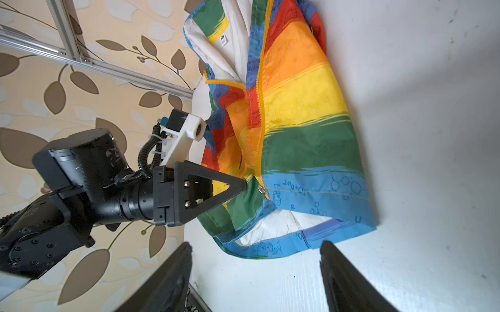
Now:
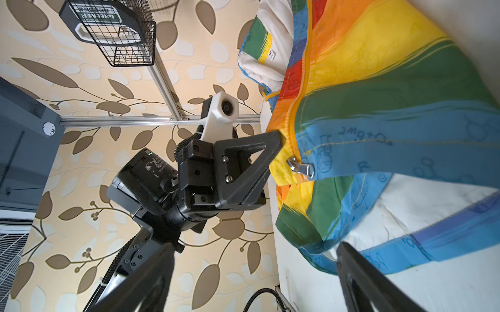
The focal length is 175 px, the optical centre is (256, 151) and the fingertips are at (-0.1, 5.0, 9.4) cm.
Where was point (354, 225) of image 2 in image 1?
[261, 219]
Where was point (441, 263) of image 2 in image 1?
[314, 250]
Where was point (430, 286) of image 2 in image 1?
[307, 265]
